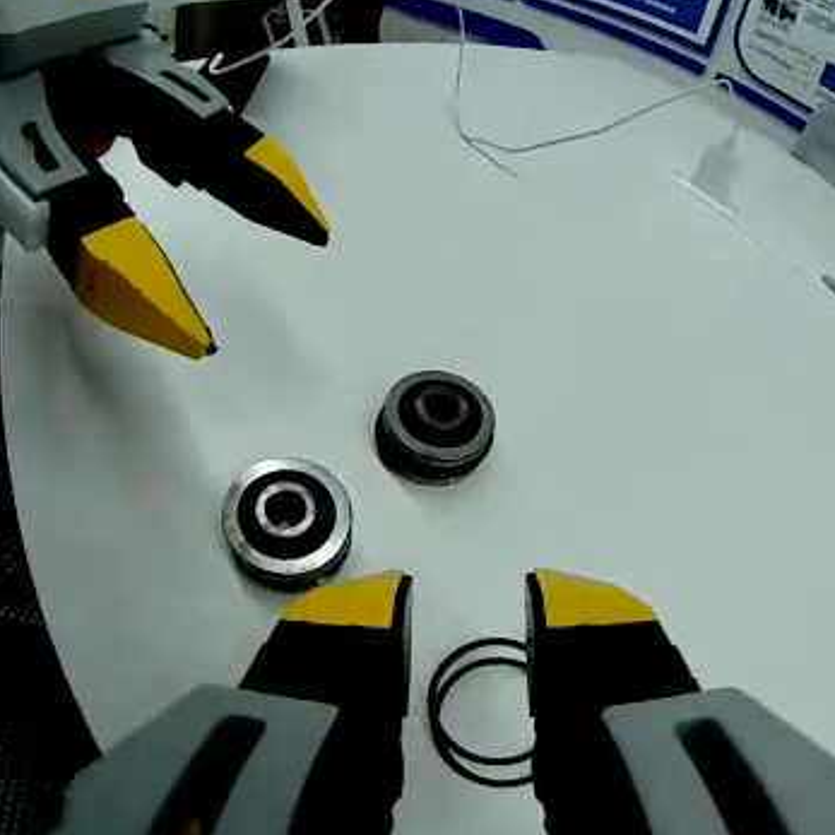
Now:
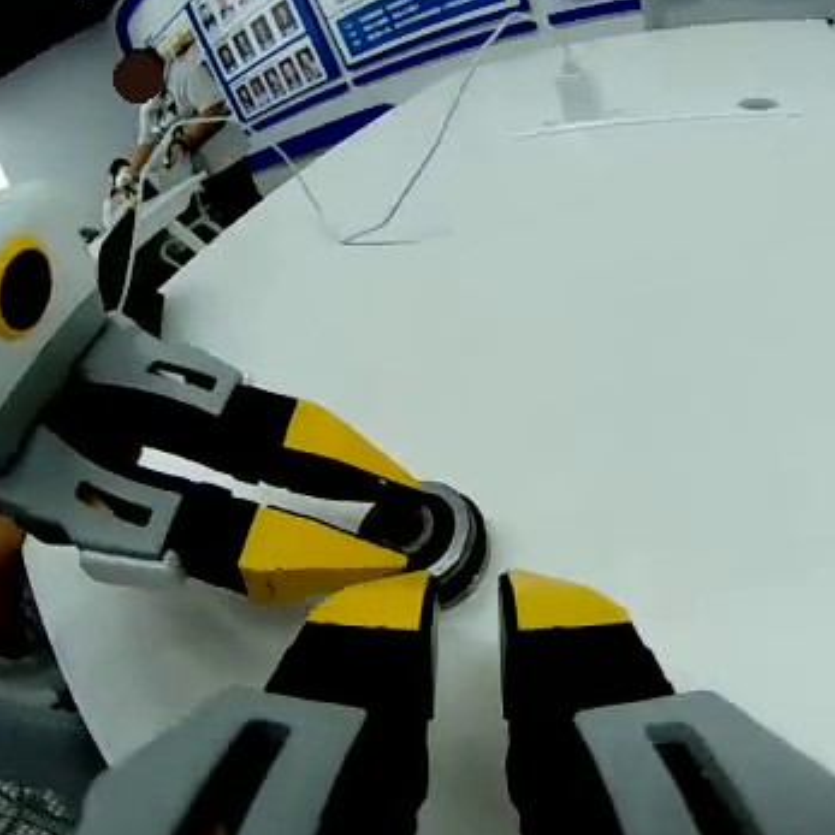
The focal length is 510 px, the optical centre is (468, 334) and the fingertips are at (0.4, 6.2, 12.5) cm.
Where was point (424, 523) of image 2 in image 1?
[459, 411]
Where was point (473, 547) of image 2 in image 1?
[476, 457]
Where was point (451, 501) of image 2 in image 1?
[483, 412]
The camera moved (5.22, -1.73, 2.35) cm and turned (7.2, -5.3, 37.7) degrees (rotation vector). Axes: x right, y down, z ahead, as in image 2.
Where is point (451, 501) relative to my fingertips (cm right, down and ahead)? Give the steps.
In image 1: (483, 412)
Lens distortion: small
With the camera's turn undone = (483, 412) rotated by (-7.2, 5.3, -37.7) degrees = (595, 434)
Shift in x = 595 − 451 = 144 px
Pixels from centre = 595 − 468 = 127 px
Depth = (focal length × move right − pixels from centre × move ahead) ÷ shift = (510 × 5.22 − 127 × 2.35) ÷ 144 = (2662.2 − 298.45) ÷ 144 = 2363.75 ÷ 144 = 16.4 cm
Right of the camera ≈ -0.6 cm
Down from the camera ≈ 5.6 cm
Offset = (right, down, depth) − fingertips = (-0.6, 5.6, 16.4) − (0.4, 6.2, 12.5) = (-1.0, -0.6, 3.9) cm
Between the fingers? no
